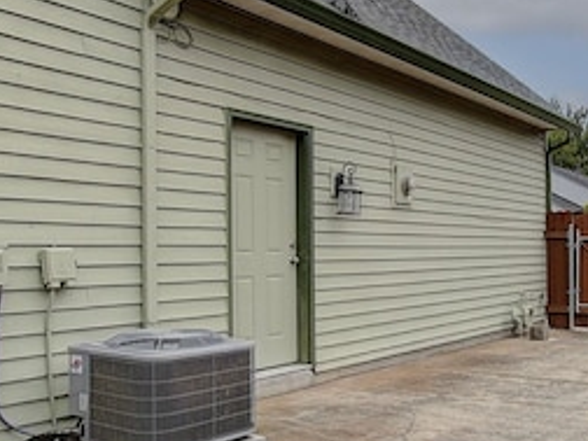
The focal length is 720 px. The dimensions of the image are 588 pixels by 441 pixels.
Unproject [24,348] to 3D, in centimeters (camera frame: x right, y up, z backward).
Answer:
(-130, -65, -392)

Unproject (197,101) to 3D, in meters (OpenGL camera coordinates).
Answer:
(-0.58, 0.76, -4.89)

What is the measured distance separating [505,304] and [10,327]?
6.11m

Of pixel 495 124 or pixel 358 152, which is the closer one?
pixel 358 152

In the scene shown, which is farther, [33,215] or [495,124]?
[495,124]

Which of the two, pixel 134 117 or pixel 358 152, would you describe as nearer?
pixel 134 117

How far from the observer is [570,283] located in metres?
9.23

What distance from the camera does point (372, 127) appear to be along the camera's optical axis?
6413 millimetres

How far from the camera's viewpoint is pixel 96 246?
4.24 m

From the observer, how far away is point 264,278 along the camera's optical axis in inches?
215

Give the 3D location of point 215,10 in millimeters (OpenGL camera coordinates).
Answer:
(-473, 1369, -4997)

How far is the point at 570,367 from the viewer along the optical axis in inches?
243

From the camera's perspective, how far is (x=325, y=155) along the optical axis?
5913mm

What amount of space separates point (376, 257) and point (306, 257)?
0.96m

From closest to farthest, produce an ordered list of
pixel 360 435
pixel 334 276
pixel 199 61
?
pixel 360 435
pixel 199 61
pixel 334 276

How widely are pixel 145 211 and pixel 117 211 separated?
0.17 meters

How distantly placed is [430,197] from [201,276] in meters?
3.06

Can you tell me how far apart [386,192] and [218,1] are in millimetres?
2370

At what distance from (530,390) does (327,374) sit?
1.63 metres

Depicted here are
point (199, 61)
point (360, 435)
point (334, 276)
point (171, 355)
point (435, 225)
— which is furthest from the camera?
point (435, 225)

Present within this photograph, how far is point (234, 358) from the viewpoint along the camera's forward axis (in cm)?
375

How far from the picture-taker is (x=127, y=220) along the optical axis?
4390mm

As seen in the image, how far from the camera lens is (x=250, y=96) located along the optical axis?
5287 mm
